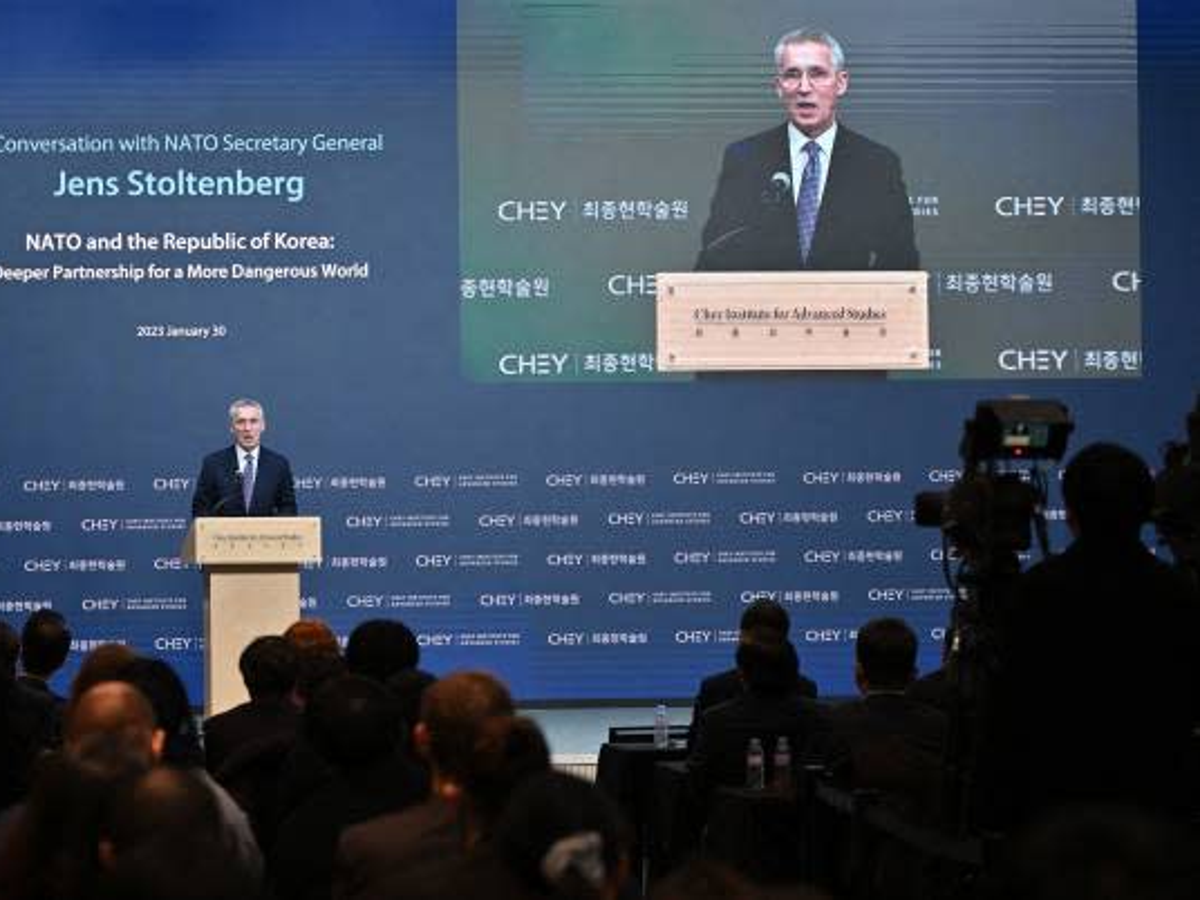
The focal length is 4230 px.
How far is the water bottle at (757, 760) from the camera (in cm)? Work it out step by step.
Edges: (756, 737), (755, 790)
True span: about 13.0 cm
Span in the image = sqrt((756 - 755)^2 + (790 - 737)^2) = 53 px
Distance from the camera = focal length * true span / span in the image = 4230 * 13.0 / 53 = 1037.5 cm
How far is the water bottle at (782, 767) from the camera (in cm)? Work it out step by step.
Edges: (782, 736), (782, 791)
True span: about 13.5 cm
Span in the image = 791 - 736 = 55 px
Distance from the camera = focal length * true span / span in the image = 4230 * 13.5 / 55 = 1038.3 cm
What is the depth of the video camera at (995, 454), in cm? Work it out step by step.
Edges: (1065, 404), (1030, 545)
True span: about 26.7 cm
Span in the image = sqrt((1065 - 1030)^2 + (545 - 404)^2) = 145 px
Distance from the camera = focal length * true span / span in the image = 4230 * 26.7 / 145 = 778.9 cm
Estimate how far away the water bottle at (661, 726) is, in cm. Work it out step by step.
Edges: (661, 703), (661, 749)
True span: about 14.2 cm
Span in the image = 749 - 703 = 46 px
Distance from the camera = focal length * true span / span in the image = 4230 * 14.2 / 46 = 1305.8 cm
